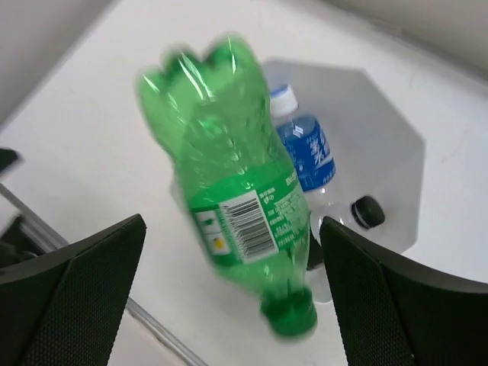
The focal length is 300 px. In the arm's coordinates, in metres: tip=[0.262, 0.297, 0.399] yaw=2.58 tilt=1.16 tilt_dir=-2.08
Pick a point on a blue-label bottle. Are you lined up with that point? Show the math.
Blue-label bottle: pixel (305, 149)
Going straight down, the gripper lands at: (265, 256)
Error right in the image ~ 0.054 m
Error up in the image ~ 0.101 m
Image right, in the arm's axes = (cos(yaw), sin(yaw)) = (cos(2.58), sin(2.58)) = (-0.846, 0.533)
Image up, in the arm's axes = (-sin(yaw), cos(yaw)) = (-0.533, -0.846)
Move = error right * image right + error up * image up = 0.054 * (-0.846, 0.533) + 0.101 * (-0.533, -0.846) = (-0.100, -0.057) m
Target = tip + move = (0.262, 0.297) + (-0.100, -0.057) = (0.162, 0.240) m
Length of the move = sqrt((-0.100)**2 + (-0.057)**2) = 0.115 m
Lined up (within 0.02 m)? 0.115 >= 0.02, so no
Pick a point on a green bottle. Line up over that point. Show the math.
Green bottle: pixel (229, 191)
Going straight down, the gripper lands at: (265, 256)
Error right in the image ~ -0.004 m
Error up in the image ~ 0.020 m
Image right, in the arm's axes = (cos(yaw), sin(yaw)) = (cos(2.58), sin(2.58)) = (-0.846, 0.533)
Image up, in the arm's axes = (-sin(yaw), cos(yaw)) = (-0.533, -0.846)
Move = error right * image right + error up * image up = -0.004 * (-0.846, 0.533) + 0.020 * (-0.533, -0.846) = (-0.007, -0.019) m
Target = tip + move = (0.262, 0.297) + (-0.007, -0.019) = (0.255, 0.278) m
Length of the move = sqrt((-0.007)**2 + (-0.019)**2) = 0.02025 m
Lined up before moving (within 0.02 m)? 0.02025 >= 0.02, so no
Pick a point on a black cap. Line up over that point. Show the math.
Black cap: pixel (367, 212)
Going straight down, the gripper lands at: (265, 256)
Error right in the image ~ 0.114 m
Error up in the image ~ 0.034 m
Image right, in the arm's axes = (cos(yaw), sin(yaw)) = (cos(2.58), sin(2.58)) = (-0.846, 0.533)
Image up, in the arm's axes = (-sin(yaw), cos(yaw)) = (-0.533, -0.846)
Move = error right * image right + error up * image up = 0.114 * (-0.846, 0.533) + 0.034 * (-0.533, -0.846) = (-0.115, 0.032) m
Target = tip + move = (0.262, 0.297) + (-0.115, 0.032) = (0.147, 0.329) m
Length of the move = sqrt((-0.115)**2 + 0.032**2) = 0.119 m
Lined up before moving (within 0.02 m)? 0.119 >= 0.02, so no
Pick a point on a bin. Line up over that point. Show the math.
Bin: pixel (389, 145)
Going straight down, the gripper lands at: (265, 256)
Error right in the image ~ 0.127 m
Error up in the image ~ 0.088 m
Image right, in the arm's axes = (cos(yaw), sin(yaw)) = (cos(2.58), sin(2.58)) = (-0.846, 0.533)
Image up, in the arm's axes = (-sin(yaw), cos(yaw)) = (-0.533, -0.846)
Move = error right * image right + error up * image up = 0.127 * (-0.846, 0.533) + 0.088 * (-0.533, -0.846) = (-0.154, -0.007) m
Target = tip + move = (0.262, 0.297) + (-0.154, -0.007) = (0.108, 0.290) m
Length of the move = sqrt((-0.154)**2 + (-0.007)**2) = 0.154 m
Lined up before moving (within 0.02 m)? 0.154 >= 0.02, so no
